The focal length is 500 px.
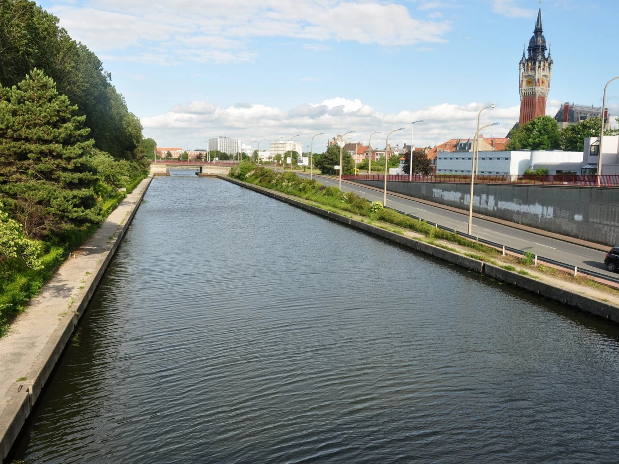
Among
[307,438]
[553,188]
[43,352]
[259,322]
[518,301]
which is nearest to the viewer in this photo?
[307,438]

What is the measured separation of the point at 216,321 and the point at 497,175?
140ft

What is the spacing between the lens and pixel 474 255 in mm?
31136

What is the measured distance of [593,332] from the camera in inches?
794

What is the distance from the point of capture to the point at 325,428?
12364 millimetres

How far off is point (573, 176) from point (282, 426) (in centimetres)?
3711

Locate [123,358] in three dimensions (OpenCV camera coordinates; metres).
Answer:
(-6.07, 4.11, 16.26)

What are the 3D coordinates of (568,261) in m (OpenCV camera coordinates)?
(15.43, 1.75, 30.02)

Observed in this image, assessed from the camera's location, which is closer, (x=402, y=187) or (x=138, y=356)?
(x=138, y=356)

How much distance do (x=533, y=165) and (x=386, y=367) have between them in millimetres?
68497

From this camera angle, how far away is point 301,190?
2952 inches

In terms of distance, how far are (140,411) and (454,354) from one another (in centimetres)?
1035

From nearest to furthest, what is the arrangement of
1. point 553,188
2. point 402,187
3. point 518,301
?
point 518,301
point 553,188
point 402,187

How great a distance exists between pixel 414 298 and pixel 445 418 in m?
11.5

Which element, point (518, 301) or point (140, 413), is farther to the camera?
point (518, 301)

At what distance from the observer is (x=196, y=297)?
23.0 meters

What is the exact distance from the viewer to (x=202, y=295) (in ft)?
76.5

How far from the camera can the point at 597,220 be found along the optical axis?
36.8 meters

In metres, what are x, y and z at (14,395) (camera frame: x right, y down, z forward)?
(-6.92, 3.84, 11.71)

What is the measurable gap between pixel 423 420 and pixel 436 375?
2.88 metres

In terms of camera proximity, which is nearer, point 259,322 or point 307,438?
point 307,438

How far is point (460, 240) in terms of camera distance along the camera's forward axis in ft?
116

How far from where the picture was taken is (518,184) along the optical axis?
4610 centimetres
